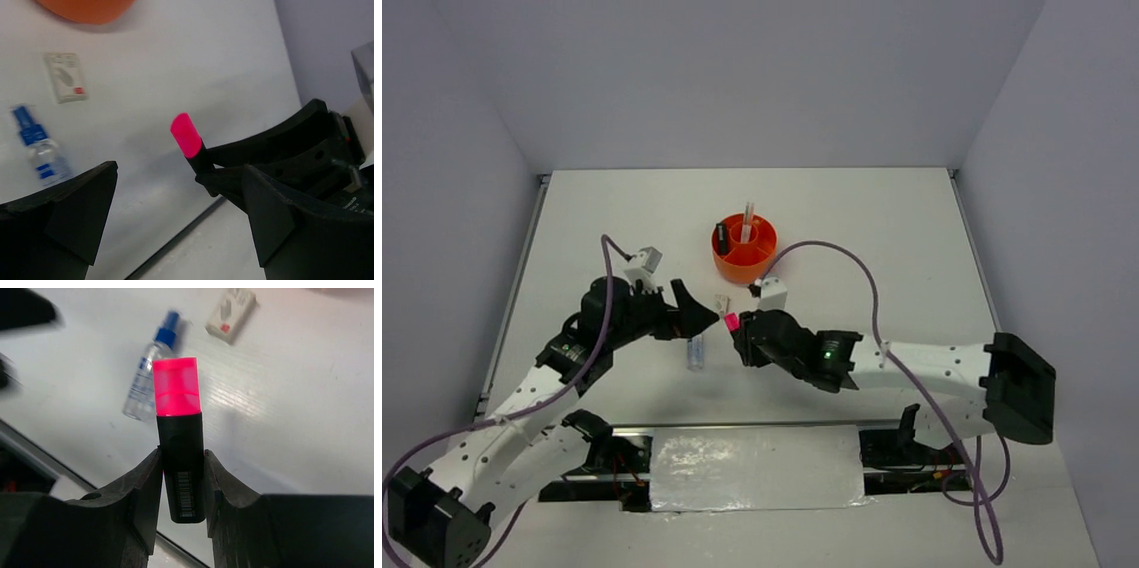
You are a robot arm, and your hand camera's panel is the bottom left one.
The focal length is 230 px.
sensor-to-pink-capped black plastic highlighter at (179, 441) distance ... 5 inches
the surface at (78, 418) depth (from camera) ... 12 inches
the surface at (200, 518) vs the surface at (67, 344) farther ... the surface at (67, 344)
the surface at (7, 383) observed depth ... 3 inches
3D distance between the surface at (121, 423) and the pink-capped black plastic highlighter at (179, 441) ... 7 inches
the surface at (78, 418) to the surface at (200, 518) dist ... 10 inches
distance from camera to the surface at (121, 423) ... 12 inches
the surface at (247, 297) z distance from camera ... 9 inches
